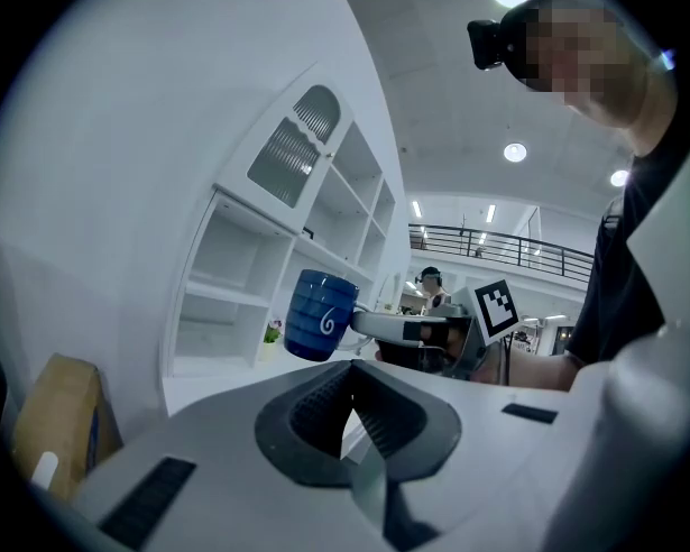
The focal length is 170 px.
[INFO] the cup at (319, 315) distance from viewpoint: 0.17 m
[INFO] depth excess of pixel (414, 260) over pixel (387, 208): 3.26 m
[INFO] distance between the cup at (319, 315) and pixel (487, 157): 6.06 m
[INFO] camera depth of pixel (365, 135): 0.74 m
